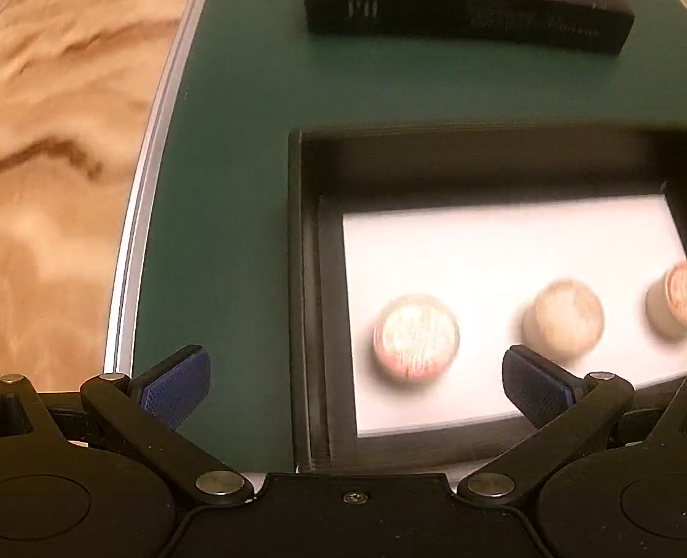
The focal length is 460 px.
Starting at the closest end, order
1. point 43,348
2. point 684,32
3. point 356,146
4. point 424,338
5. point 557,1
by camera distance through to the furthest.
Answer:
1. point 424,338
2. point 356,146
3. point 43,348
4. point 557,1
5. point 684,32

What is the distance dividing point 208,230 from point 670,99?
37.7 centimetres

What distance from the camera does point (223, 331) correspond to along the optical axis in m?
0.239

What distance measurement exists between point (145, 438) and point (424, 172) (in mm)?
210

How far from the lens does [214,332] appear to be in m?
0.239

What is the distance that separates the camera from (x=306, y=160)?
22.3 cm

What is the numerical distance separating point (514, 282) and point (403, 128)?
102 millimetres

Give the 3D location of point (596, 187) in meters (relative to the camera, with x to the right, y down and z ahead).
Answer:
(0.162, -0.056, 0.258)

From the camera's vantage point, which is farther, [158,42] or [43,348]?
[158,42]

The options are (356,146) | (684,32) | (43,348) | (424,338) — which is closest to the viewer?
(424,338)

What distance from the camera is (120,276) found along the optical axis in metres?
0.252

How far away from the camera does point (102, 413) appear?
80mm

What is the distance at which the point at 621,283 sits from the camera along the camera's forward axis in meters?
0.235

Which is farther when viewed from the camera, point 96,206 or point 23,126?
point 23,126

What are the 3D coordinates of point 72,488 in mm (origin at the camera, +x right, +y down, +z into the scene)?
(-40, 32, 55)

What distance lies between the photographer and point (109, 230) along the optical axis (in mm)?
281

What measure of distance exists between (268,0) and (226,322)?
0.968 ft

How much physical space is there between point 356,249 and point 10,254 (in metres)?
0.258

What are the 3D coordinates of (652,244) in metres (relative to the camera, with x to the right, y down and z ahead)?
(0.196, -0.018, 0.244)

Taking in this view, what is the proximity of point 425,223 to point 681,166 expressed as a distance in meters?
0.185

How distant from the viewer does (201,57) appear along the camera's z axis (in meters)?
0.327

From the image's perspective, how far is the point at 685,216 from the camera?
246 mm

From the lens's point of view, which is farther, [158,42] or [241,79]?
[158,42]
